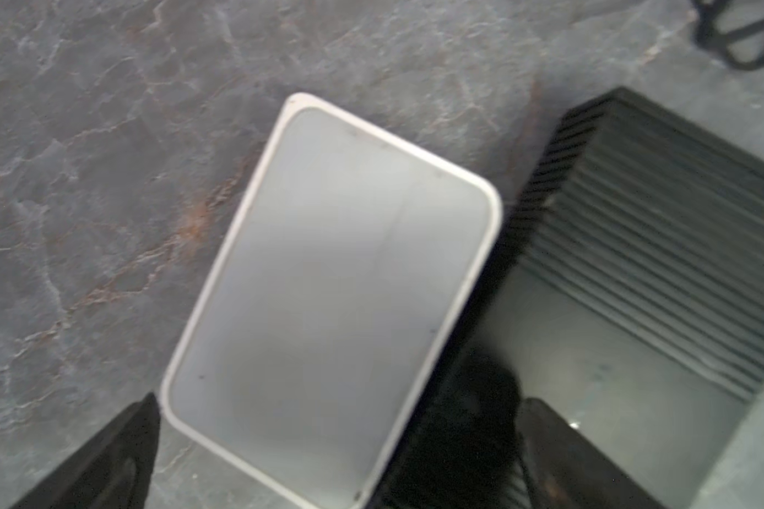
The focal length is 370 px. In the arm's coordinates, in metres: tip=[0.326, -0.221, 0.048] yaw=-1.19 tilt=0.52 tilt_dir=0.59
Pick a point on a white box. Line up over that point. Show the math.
White box: pixel (329, 311)
Where the gripper would land: (329, 401)
Offset right in the image ≈ 0.000 m
Offset up in the image ≈ 0.025 m
Image right, in the arm's axes = (cos(yaw), sin(yaw)) = (cos(-1.19), sin(-1.19)) = (0.372, -0.928)
Image up, in the arm's axes = (-sin(yaw), cos(yaw)) = (0.928, 0.372)
Move = offset right × image right + offset up × image up = 0.000 × (0.372, -0.928) + 0.025 × (0.928, 0.372) = (0.023, 0.009) m
Target = tip + move = (0.326, -0.221) + (0.023, 0.009) = (0.349, -0.212) m
Length of the move = √(0.023² + 0.009²) = 0.025 m
Lined up before moving (within 0.02 m)? 0.025 ≥ 0.02, so no
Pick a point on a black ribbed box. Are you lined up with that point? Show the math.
Black ribbed box: pixel (685, 243)
Where the gripper would land: (329, 401)
Offset right in the image ≈ 0.092 m
Offset up in the image ≈ 0.043 m
Image right, in the arm's axes = (cos(yaw), sin(yaw)) = (cos(-1.19), sin(-1.19)) = (0.372, -0.928)
Image up, in the arm's axes = (-sin(yaw), cos(yaw)) = (0.928, 0.372)
Move = offset right × image right + offset up × image up = 0.092 × (0.372, -0.928) + 0.043 × (0.928, 0.372) = (0.074, -0.069) m
Target = tip + move = (0.326, -0.221) + (0.074, -0.069) = (0.400, -0.290) m
Length of the move = √(0.074² + (-0.069)²) = 0.101 m
Lined up (within 0.02 m)? 0.101 ≥ 0.02, so no
